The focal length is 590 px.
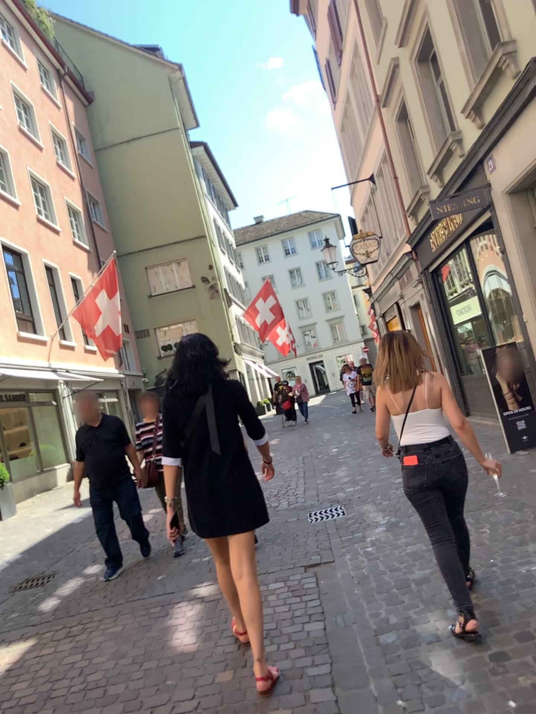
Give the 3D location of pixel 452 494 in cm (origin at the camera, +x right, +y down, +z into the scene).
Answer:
(92, 70, 298)

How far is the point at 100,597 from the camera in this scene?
4672mm

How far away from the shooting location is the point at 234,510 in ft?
9.32

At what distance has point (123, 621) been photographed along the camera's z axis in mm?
3986

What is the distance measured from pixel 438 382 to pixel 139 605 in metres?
2.74

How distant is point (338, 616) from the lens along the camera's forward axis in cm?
338

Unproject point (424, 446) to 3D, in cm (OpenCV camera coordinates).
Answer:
(80, 47, 304)

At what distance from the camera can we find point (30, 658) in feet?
11.9

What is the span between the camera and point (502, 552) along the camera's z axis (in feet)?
12.4

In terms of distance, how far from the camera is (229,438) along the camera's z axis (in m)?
2.90

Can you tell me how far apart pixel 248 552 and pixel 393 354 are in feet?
4.06

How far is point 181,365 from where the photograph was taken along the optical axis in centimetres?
294

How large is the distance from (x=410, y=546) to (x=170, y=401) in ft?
7.65

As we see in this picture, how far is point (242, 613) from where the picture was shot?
9.30ft

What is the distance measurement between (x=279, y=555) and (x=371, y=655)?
1.95 m

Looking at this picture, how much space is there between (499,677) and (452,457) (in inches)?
39.3

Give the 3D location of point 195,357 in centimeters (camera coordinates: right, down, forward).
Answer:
(-36, 1, 293)
